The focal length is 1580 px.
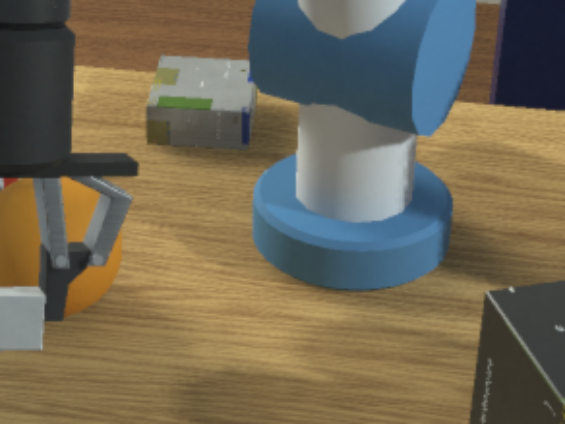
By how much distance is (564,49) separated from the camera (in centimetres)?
210.1

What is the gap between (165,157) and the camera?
42.50 inches

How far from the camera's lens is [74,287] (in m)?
0.878

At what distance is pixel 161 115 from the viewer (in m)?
1.082

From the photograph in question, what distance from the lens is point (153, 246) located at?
0.983m
